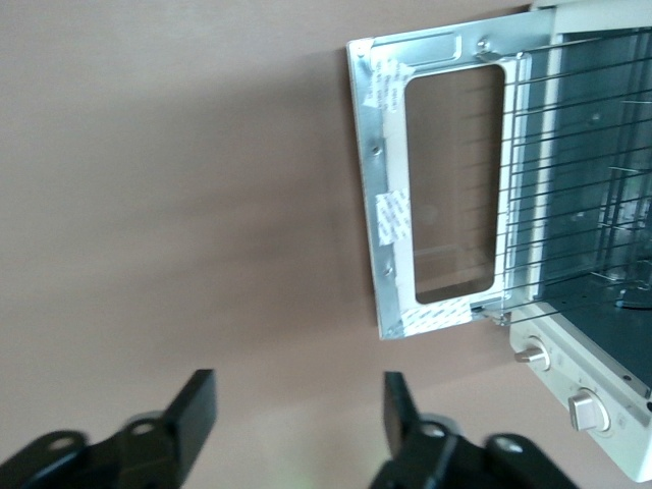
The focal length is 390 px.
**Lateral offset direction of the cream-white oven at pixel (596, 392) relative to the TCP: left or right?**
Pretty sure it's right.

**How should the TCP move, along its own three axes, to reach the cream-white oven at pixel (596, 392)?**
It's 240 millimetres to the right, 98 millimetres down and 173 millimetres forward.

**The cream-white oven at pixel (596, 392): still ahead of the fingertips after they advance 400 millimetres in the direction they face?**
No

